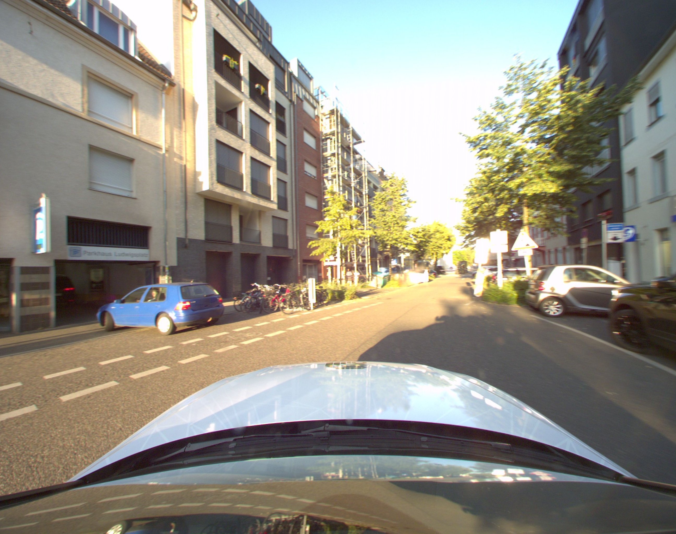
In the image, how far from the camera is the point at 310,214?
22213 millimetres

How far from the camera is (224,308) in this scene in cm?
814

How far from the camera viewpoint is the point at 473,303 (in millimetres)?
10717

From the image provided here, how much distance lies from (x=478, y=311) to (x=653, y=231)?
10938 mm

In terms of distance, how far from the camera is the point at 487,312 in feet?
27.5

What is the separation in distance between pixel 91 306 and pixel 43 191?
7.56m

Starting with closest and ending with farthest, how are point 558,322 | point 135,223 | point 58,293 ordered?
1. point 558,322
2. point 58,293
3. point 135,223

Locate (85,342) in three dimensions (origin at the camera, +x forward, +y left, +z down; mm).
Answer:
(6758, 6877, 2020)

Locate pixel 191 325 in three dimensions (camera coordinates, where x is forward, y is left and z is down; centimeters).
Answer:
(718, 428, 168)

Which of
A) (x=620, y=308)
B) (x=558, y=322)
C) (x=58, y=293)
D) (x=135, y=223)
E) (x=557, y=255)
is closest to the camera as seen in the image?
(x=620, y=308)

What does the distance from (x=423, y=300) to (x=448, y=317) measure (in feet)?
15.4

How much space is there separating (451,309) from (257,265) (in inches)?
496

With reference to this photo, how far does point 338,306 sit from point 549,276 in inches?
297

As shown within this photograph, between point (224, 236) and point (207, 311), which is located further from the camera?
point (224, 236)

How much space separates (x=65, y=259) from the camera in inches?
341

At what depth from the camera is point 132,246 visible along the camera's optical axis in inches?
472

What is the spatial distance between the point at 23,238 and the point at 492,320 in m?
14.4

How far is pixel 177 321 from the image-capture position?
273 inches

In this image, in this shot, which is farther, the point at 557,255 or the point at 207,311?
the point at 557,255

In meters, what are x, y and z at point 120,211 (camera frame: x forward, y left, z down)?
(10.11, 8.87, -2.13)

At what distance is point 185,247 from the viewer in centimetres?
1232

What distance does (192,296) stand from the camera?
24.1 ft

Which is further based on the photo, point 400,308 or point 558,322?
point 400,308
